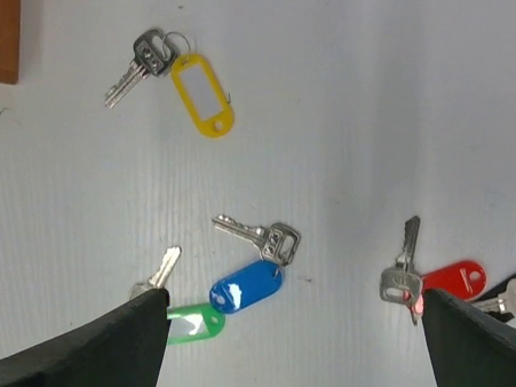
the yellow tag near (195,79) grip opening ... 22 mm
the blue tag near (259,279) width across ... 21 mm
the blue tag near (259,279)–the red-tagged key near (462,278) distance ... 119 mm
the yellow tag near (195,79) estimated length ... 49 mm
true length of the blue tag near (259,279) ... 49 mm
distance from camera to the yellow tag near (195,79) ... 251 mm
